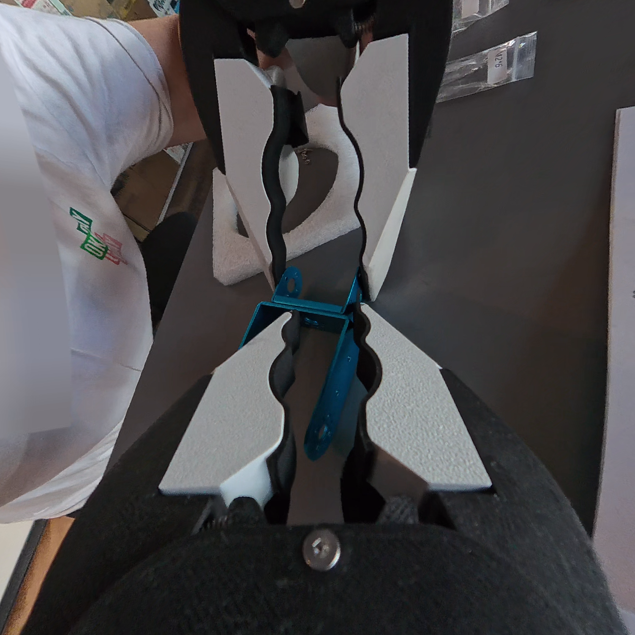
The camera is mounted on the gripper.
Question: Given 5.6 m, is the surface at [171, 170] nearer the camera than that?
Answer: Yes.

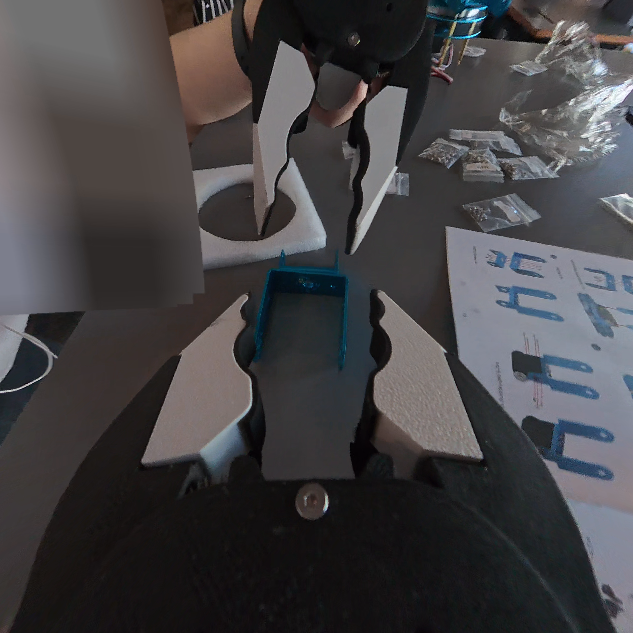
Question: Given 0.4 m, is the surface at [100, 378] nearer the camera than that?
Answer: Yes.

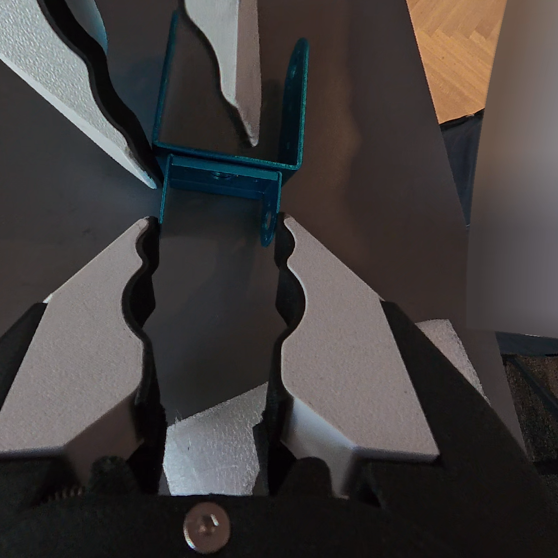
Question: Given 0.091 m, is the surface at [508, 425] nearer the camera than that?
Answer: No.

